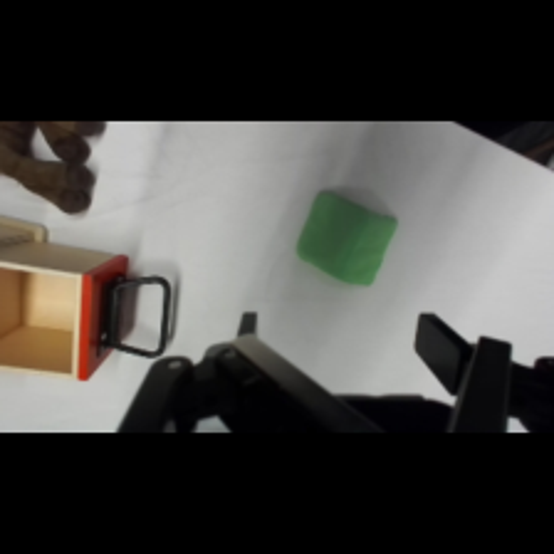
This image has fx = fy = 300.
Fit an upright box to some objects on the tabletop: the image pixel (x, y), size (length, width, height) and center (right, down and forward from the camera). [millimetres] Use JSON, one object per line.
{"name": "green cloth", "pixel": [340, 238], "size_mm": [96, 79, 45], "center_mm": [77, -40, 330]}

